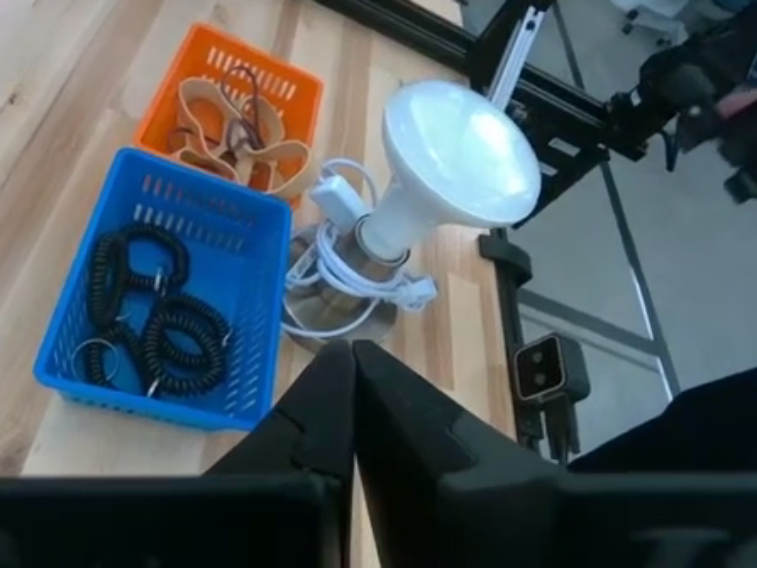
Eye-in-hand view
Judging by the image, how wide do you think the blue basket at pixel column 229, row 221 is?
Answer: 11.3 centimetres.
How far does the camera sit from the blue basket at pixel column 229, row 221?
Answer: 36.9 centimetres.
